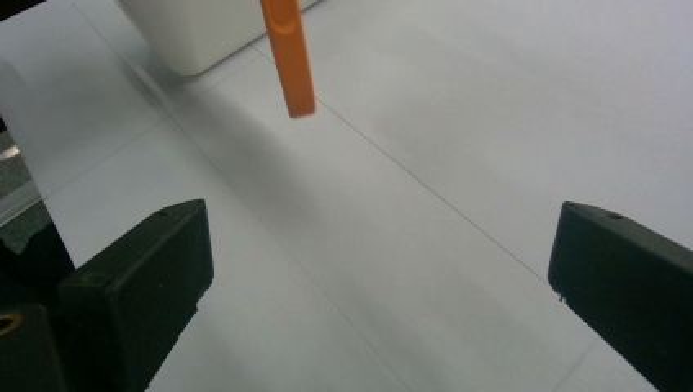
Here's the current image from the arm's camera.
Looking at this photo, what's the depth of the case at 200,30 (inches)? Approximately 11 in.
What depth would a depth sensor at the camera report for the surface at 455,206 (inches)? Around 9 in.
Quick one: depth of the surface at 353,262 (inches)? Looks like 8 in.
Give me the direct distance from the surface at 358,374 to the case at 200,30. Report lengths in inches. Roughly 10 in.
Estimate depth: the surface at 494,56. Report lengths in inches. I'd say 11 in.
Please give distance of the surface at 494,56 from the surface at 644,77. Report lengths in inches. Approximately 4 in.
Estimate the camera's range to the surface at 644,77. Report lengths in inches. The camera is 10 in from the surface at 644,77.
